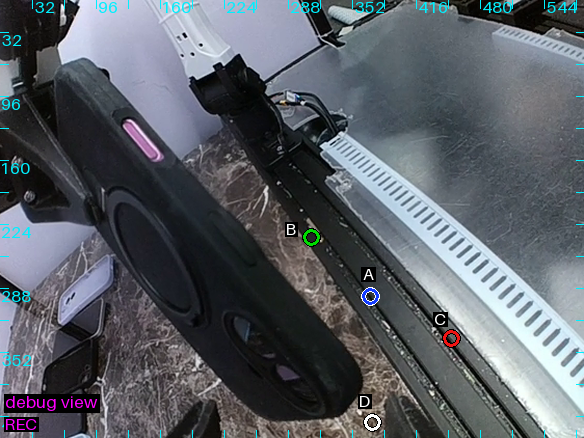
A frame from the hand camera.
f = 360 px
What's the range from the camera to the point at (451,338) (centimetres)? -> 24.9 centimeters
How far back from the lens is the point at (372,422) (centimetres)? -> 23.6 centimeters
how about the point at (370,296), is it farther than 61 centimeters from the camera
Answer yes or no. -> No
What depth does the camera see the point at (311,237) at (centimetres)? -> 39.1 centimeters
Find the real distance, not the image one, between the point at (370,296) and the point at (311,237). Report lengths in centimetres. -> 10.6 centimeters
